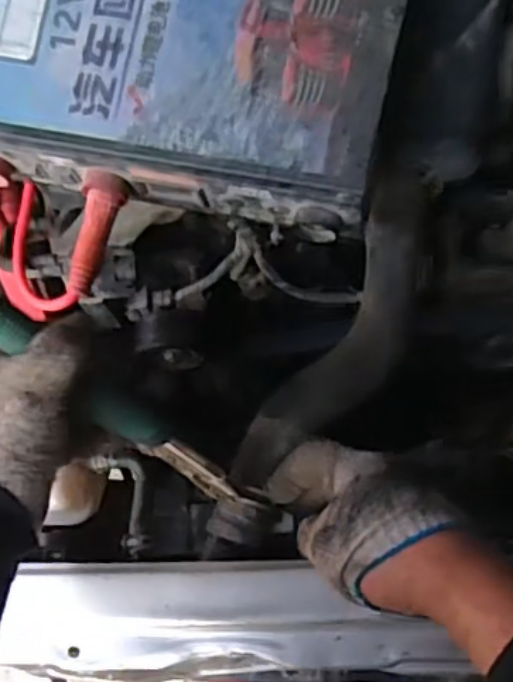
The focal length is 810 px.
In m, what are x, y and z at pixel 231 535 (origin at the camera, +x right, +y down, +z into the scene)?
(-0.017, 0.133, 0.536)

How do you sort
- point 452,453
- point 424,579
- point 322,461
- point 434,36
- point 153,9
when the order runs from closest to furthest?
point 424,579 → point 322,461 → point 153,9 → point 434,36 → point 452,453

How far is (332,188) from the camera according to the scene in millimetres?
511

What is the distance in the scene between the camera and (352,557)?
17.39 inches

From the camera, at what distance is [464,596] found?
405mm

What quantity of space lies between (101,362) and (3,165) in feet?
1.14

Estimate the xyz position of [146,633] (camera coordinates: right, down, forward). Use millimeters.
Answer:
(-74, 196, 514)

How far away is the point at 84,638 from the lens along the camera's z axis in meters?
0.53

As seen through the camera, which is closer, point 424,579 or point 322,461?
point 424,579

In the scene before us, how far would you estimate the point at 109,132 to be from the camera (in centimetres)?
53.4

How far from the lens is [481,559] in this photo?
415mm

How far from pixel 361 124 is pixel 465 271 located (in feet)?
0.80

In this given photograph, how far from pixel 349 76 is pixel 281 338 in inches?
11.32

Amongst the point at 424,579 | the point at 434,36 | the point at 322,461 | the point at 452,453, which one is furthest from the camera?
the point at 452,453

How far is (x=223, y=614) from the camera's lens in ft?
1.67

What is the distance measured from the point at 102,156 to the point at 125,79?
4.6cm

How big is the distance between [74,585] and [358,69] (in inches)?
14.59

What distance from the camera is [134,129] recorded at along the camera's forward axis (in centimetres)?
53.2

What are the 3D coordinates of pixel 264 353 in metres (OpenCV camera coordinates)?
(0.008, 0.016, 0.764)

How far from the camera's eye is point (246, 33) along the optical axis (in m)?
0.54

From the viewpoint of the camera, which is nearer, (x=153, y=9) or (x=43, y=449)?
(x=43, y=449)

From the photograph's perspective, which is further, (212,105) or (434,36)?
(434,36)

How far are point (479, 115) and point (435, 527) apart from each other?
30.5 cm
